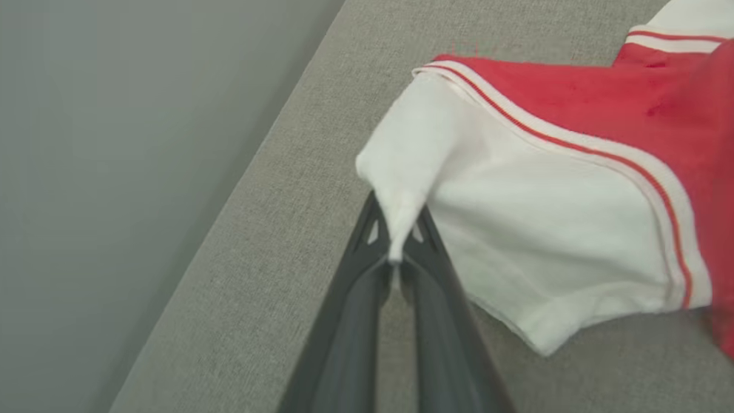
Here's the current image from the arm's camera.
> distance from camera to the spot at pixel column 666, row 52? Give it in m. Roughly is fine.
0.19 meters.
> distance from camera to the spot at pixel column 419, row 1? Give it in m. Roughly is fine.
0.27 meters.
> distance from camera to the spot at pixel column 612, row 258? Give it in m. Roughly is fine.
0.12 meters.
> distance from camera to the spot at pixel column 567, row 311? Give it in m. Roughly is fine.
0.14 meters.
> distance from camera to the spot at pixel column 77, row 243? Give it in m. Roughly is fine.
0.38 meters.
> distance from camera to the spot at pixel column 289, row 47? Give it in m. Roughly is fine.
0.52 meters.
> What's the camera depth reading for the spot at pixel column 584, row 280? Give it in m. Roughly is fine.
0.13 meters.
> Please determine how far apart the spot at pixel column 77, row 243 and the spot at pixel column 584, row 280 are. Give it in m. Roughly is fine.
0.45 meters.
